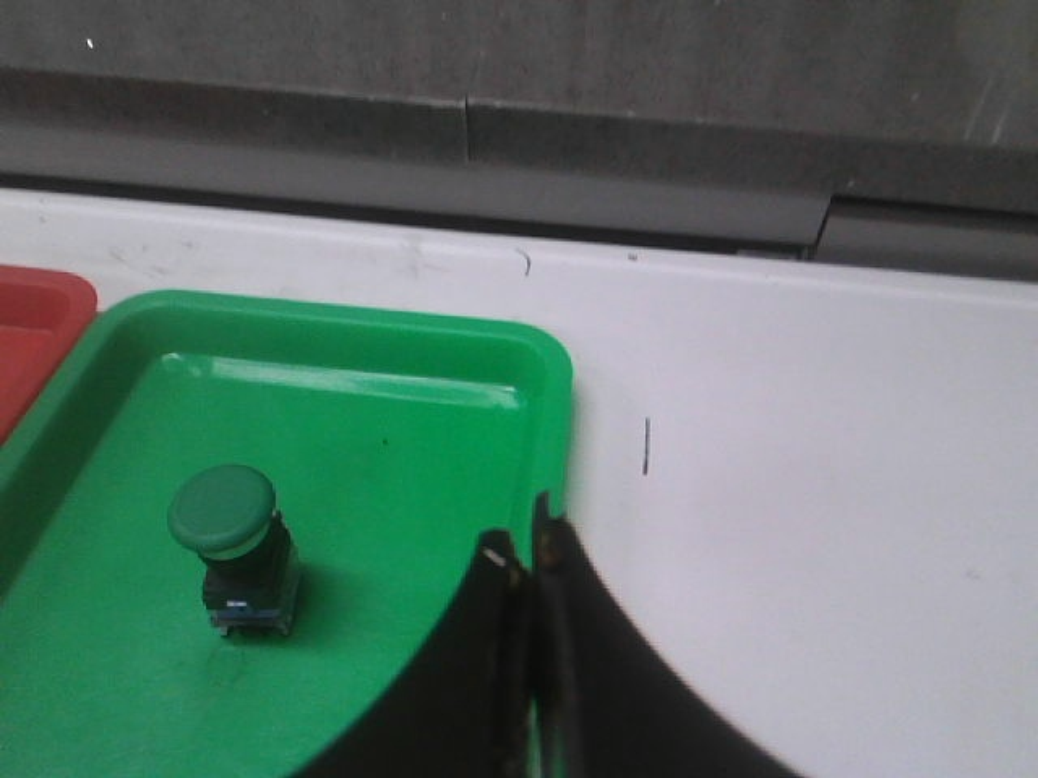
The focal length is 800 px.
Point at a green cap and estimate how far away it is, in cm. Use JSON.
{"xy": [221, 509], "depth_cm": 28.5}
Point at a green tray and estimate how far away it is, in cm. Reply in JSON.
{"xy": [406, 433], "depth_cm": 40.9}
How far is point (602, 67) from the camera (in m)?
0.49
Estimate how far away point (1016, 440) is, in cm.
41.7
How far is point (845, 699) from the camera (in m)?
0.32
